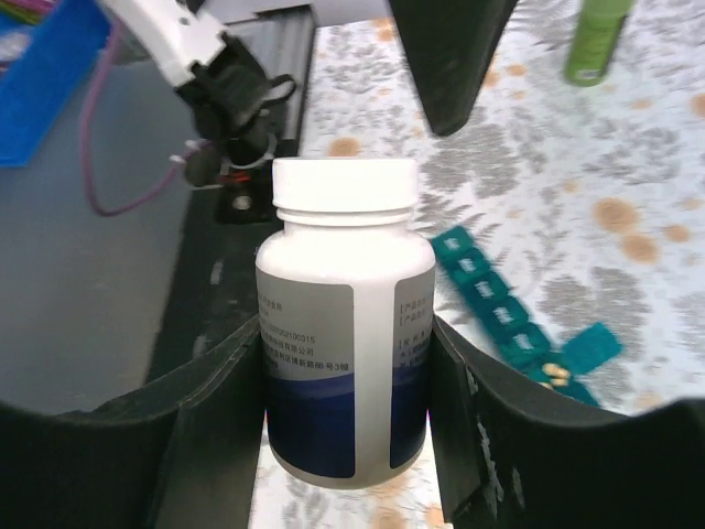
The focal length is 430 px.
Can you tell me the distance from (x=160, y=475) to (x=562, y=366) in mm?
346

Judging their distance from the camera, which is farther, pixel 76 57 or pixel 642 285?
pixel 76 57

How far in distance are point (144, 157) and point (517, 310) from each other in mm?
520

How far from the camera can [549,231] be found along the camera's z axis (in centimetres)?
42.5

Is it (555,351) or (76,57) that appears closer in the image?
(555,351)

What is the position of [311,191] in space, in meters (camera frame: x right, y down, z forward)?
(-0.010, -0.018, 0.102)

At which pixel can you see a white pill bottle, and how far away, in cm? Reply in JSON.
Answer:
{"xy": [347, 331], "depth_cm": 10.4}

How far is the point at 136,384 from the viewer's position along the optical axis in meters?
0.433

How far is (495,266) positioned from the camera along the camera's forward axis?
419 millimetres

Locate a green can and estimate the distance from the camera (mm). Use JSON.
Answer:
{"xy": [595, 39], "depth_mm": 455}

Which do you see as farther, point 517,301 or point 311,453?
point 517,301

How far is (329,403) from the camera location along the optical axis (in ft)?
0.359

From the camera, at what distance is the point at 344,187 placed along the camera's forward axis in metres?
0.100

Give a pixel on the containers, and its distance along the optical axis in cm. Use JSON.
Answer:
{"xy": [501, 309], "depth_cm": 37.2}

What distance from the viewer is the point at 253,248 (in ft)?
1.593

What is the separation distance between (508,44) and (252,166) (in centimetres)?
37.0

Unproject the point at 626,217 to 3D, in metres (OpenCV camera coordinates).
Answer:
(0.266, -0.050, 0.417)

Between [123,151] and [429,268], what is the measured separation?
62.7cm

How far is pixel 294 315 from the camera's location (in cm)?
10.6

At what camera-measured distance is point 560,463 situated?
5.2cm
